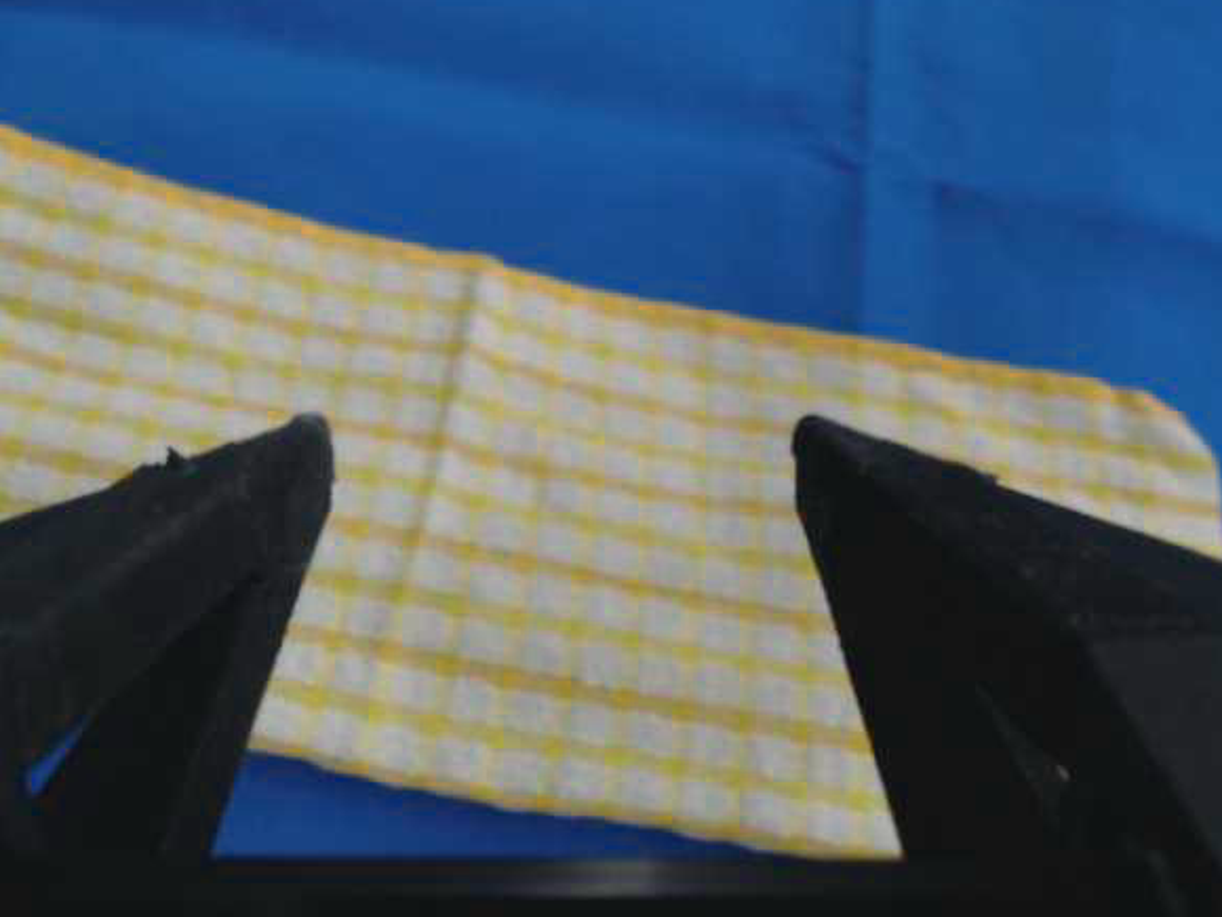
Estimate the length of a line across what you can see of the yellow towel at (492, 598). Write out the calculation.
Real size: about 12.9 cm
Edges: (445, 791), (569, 287)
Size in pixels = sqrt((569 - 445)^2 + (791 - 287)^2) = 519 px
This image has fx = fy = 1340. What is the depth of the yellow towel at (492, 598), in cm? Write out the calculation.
Depth = focal length * real size / size in pixels = 1340 * 12.9 / 519 = 33.3 cm
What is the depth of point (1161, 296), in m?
0.378
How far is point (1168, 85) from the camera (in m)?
0.416
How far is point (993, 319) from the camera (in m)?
0.365
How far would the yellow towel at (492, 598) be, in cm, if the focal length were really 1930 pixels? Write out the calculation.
Depth = focal length * real size / size in pixels = 1930 * 12.9 / 519 = 48.0 cm
